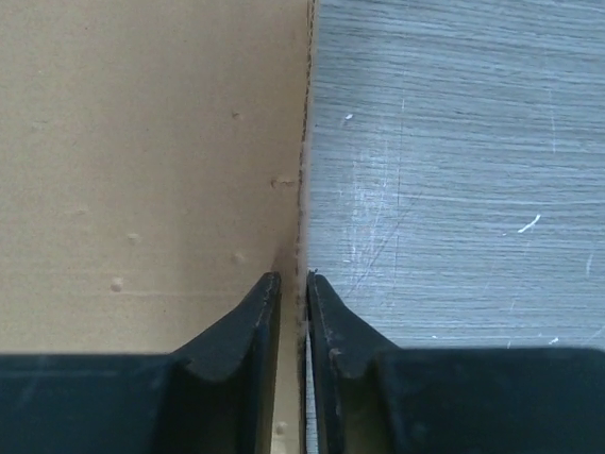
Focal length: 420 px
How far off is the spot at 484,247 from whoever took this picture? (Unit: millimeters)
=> About 200 millimeters from the camera.
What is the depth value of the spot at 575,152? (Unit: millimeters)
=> It's roughly 189 millimeters from the lens.
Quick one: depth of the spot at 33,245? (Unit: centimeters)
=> Looks like 17.1 centimeters.
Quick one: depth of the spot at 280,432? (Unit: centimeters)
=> About 20.3 centimeters from the camera.
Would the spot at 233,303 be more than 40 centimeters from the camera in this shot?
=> no
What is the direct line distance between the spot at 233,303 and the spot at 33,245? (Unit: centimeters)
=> ~8.7 centimeters
